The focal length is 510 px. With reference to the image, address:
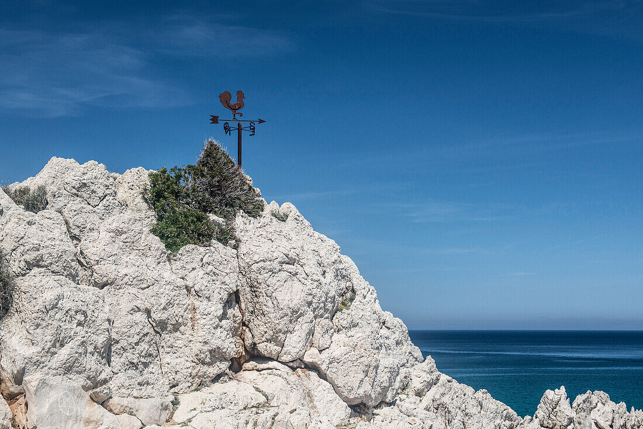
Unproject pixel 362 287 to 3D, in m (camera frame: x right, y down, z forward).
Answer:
(1.52, 2.71, 19.03)

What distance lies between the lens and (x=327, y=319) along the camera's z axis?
1677cm

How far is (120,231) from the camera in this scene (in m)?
14.6

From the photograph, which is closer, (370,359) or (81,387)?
(81,387)

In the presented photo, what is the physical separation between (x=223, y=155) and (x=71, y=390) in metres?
9.09

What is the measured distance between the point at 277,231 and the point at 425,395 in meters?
8.38

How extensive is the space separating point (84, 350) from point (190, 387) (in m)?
3.24

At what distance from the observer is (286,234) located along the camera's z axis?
1780 centimetres

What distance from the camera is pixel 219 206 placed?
56.3ft

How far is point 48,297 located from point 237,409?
5.59 m

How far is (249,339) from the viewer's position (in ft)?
51.8

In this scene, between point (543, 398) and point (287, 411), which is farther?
point (543, 398)

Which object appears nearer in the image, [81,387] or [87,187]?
[81,387]

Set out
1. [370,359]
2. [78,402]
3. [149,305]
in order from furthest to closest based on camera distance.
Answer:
[370,359]
[149,305]
[78,402]

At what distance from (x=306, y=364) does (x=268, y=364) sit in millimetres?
1241

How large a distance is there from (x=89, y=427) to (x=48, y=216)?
18.1ft

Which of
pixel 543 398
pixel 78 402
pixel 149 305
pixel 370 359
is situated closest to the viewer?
pixel 78 402

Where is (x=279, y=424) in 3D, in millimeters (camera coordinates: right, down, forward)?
(-1101, 5536, 13555)

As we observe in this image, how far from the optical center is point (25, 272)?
40.6 feet

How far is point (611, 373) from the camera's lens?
75.1 meters

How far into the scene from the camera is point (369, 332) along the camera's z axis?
1731 centimetres

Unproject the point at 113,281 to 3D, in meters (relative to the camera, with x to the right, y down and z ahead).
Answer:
(-5.56, 1.79, 13.73)

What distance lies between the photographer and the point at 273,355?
51.4 ft
